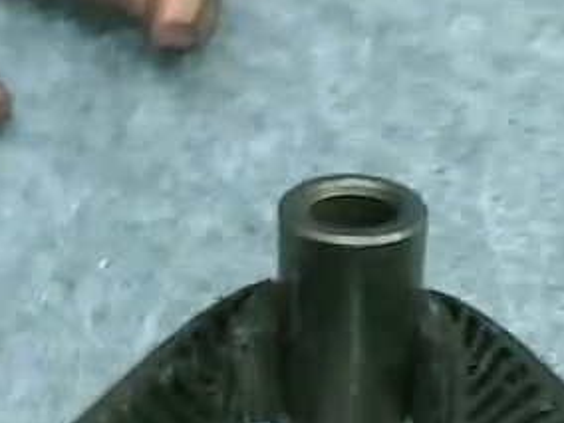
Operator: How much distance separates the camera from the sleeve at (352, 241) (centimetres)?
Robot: The camera is 10.9 centimetres from the sleeve at (352, 241).
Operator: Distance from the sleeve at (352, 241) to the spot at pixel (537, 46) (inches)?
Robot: It's about 3.6 inches.
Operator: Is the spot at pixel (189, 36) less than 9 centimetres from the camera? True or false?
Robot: false
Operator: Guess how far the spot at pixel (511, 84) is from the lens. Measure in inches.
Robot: It's 7.0 inches away.
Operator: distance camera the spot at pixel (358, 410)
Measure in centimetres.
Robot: Looks like 11.7 centimetres.
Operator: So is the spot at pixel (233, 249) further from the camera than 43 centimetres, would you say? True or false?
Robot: false
